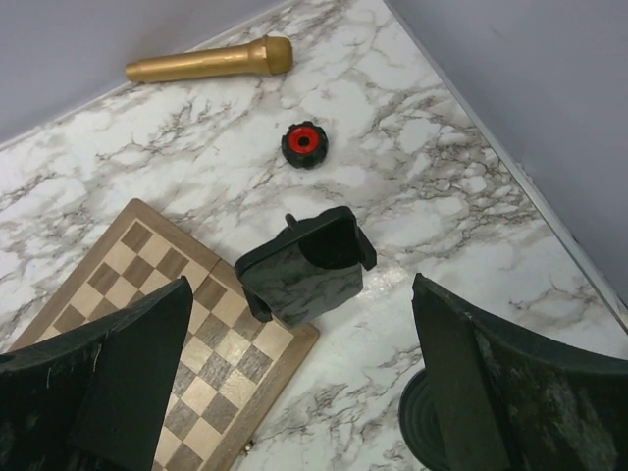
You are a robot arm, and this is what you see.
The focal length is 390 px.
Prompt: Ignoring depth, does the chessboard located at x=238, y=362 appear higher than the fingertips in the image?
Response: no

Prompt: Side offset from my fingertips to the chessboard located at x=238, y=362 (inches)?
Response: 3.0 left

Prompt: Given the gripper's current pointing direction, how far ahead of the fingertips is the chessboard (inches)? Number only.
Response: 3.3

